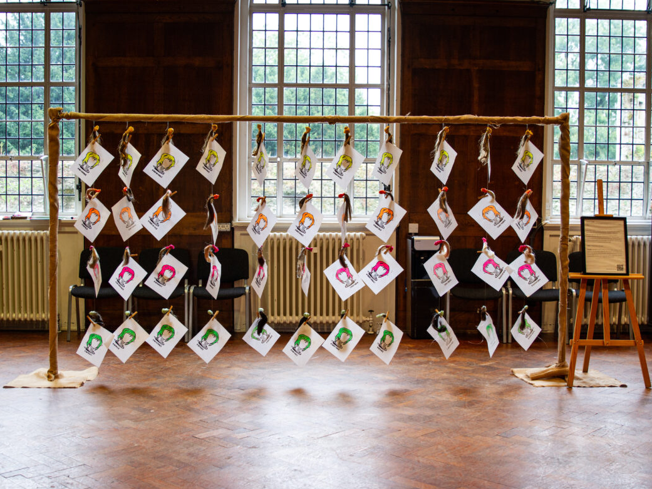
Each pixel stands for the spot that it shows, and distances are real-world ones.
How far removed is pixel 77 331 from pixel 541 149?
16.0 ft

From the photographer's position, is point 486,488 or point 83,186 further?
point 83,186

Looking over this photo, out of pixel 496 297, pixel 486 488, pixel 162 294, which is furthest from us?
pixel 496 297

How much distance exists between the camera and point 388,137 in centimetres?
463

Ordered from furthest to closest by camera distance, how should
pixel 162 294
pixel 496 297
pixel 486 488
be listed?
pixel 496 297
pixel 162 294
pixel 486 488

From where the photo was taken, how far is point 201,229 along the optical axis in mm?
6866

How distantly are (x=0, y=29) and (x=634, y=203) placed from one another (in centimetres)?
676

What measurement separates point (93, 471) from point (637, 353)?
192 inches

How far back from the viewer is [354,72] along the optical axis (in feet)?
23.4

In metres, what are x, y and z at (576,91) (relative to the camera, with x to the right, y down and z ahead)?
(2.58, -1.58, 7.33)

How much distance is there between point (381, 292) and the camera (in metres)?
7.05

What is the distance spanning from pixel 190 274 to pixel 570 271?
3.65 meters

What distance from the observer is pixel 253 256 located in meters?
6.98

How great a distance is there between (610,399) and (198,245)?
3966mm

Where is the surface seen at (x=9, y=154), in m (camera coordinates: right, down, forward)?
(-3.23, -0.92, 7.10)

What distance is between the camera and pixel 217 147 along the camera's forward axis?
15.2 feet

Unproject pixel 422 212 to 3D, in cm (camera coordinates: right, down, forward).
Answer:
(95, -31, 693)

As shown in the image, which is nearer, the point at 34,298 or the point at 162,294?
the point at 162,294

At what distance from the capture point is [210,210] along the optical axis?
4.68 metres

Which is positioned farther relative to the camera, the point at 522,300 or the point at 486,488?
the point at 522,300

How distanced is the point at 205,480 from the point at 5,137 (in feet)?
17.4

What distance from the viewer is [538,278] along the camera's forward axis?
4.90 metres

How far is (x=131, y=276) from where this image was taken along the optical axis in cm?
468
